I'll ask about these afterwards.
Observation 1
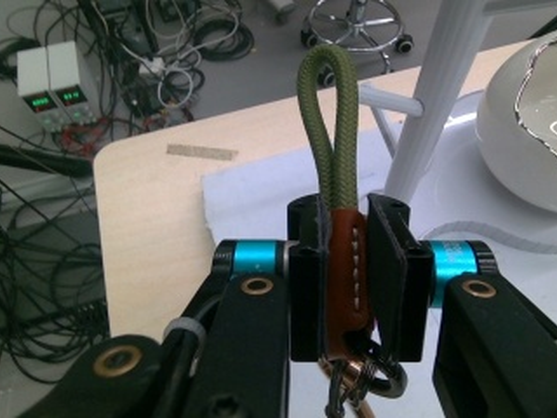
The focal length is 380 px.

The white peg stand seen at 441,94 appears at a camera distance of 164 mm.
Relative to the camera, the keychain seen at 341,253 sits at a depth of 97 mm.
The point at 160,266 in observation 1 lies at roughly 311 mm from the camera.
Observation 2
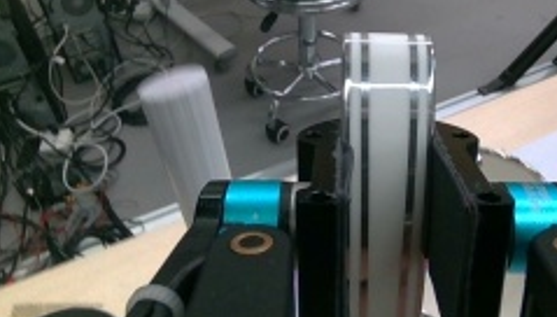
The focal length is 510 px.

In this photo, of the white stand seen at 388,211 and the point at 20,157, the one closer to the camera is the white stand seen at 388,211.
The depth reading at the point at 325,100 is 1489 mm.
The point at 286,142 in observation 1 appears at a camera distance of 369 mm.
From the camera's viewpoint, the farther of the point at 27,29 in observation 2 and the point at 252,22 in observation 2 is the point at 252,22 in observation 2.
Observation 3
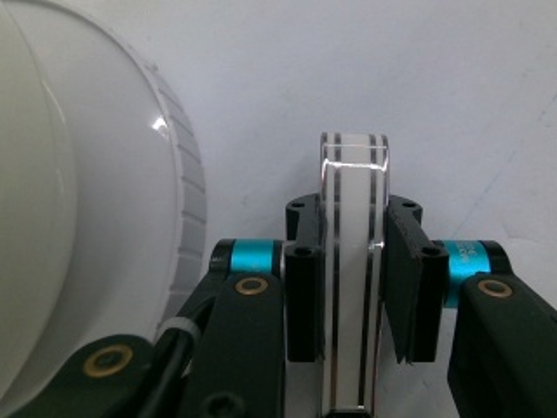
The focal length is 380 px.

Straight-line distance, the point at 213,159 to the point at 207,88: 26 mm.
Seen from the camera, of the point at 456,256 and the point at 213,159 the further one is the point at 213,159.
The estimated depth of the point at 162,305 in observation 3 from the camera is 107 mm.
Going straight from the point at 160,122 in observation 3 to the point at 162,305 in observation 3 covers 54 mm.
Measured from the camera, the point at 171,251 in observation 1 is 317 mm away.
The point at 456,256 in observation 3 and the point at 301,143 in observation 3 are 64 mm apart.
